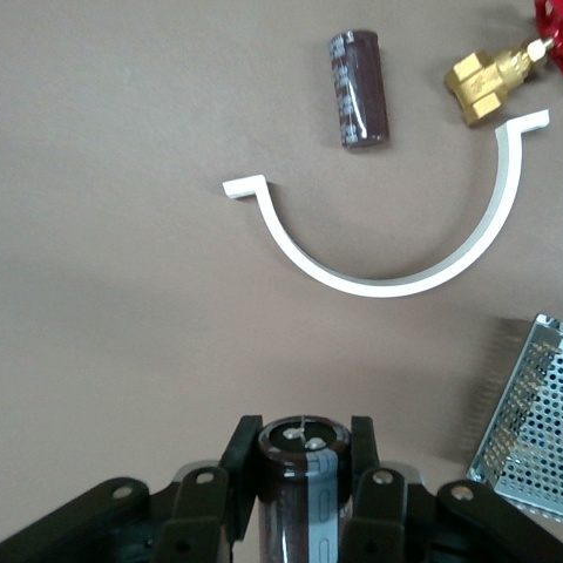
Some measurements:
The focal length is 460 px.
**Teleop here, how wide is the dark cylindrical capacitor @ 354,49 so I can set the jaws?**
About 28 millimetres.

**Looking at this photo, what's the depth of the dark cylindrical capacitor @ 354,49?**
The dark cylindrical capacitor @ 354,49 sits about 258 millimetres away.

